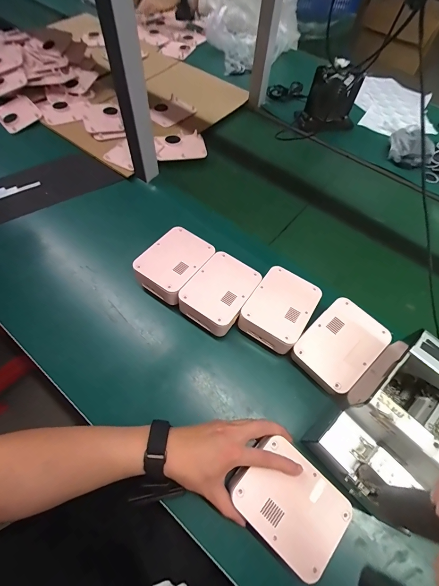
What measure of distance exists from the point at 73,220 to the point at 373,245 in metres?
0.791

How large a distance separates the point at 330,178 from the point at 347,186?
0.176 ft

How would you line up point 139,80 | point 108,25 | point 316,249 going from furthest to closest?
point 316,249 > point 139,80 > point 108,25

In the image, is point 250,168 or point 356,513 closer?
point 356,513

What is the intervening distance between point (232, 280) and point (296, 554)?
0.361m

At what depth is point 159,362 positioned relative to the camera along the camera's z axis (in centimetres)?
49.3

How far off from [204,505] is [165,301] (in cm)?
30.6

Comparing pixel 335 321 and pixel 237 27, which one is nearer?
pixel 335 321

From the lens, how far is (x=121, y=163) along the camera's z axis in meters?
0.686

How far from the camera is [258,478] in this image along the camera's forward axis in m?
0.344

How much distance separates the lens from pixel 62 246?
2.241 ft

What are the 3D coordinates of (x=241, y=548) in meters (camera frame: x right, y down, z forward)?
(0.030, 0.344, 0.379)

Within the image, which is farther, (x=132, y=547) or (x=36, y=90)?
(x=36, y=90)

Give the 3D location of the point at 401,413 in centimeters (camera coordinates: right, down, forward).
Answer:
(19.2, 12.7, 29.8)

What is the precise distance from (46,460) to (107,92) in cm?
92.8

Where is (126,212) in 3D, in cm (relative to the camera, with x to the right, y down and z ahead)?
(-22.5, -19.5, 68.2)

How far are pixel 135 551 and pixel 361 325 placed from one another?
0.457 metres

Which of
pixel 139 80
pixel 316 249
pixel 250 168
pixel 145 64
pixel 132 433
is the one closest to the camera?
pixel 132 433

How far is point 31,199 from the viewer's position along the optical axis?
2.166ft

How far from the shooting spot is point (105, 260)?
0.759 m

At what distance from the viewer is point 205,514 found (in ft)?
1.272

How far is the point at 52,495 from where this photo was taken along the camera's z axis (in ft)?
1.048

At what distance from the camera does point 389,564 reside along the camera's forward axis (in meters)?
0.352
